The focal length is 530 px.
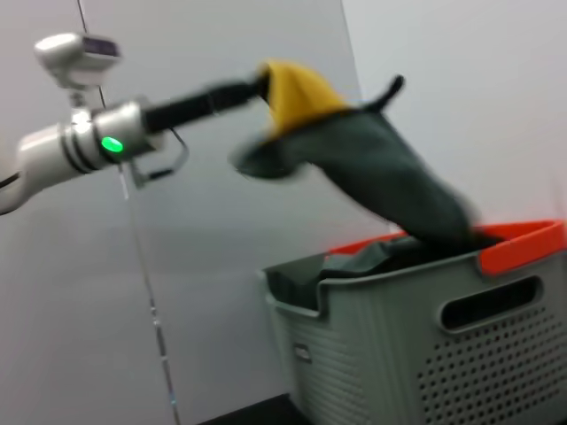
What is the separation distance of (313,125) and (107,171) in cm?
37.2

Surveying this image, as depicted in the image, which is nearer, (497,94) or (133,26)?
(497,94)

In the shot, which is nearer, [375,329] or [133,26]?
[375,329]

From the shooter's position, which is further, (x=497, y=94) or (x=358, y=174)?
(x=497, y=94)

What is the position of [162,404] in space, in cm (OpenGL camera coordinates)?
(-17.2, -25.8, -73.5)

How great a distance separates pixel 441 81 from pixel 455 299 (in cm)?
33.3

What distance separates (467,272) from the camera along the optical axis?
0.474 meters

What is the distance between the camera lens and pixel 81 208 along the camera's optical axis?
0.723 meters

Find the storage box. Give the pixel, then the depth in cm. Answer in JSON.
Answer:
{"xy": [399, 355], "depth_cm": 46.7}

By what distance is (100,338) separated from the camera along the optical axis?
718mm

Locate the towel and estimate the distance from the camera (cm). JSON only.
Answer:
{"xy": [372, 169], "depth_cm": 48.0}

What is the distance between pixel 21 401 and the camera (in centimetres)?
68.2

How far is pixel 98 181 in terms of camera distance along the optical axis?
73.2 cm

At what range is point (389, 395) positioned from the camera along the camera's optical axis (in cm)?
47.7

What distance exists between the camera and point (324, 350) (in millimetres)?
550

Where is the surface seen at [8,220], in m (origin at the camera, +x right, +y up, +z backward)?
(-0.360, -0.007, -0.695)

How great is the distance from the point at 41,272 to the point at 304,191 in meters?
0.384

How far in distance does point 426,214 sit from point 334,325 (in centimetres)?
13.7

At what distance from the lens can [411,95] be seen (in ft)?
2.468
